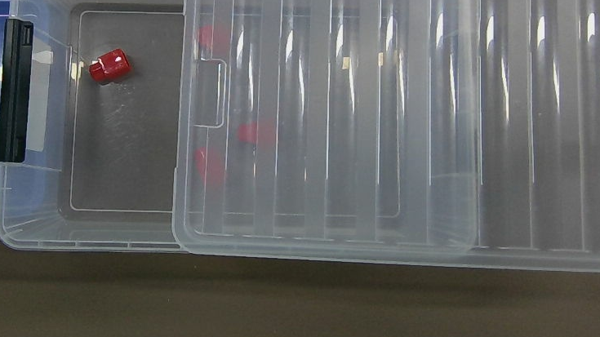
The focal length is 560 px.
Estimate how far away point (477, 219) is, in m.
0.662
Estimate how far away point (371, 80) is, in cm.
68.2
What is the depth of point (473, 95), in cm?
68.2
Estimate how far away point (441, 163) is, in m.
0.675
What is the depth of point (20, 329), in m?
0.818
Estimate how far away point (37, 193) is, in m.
0.816
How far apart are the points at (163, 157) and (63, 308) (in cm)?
26.6
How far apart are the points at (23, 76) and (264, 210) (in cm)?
34.2
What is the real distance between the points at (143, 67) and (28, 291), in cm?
37.6
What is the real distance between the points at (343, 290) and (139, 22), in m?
0.512
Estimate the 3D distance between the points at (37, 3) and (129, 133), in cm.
23.9
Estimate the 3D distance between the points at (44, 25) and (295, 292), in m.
0.550
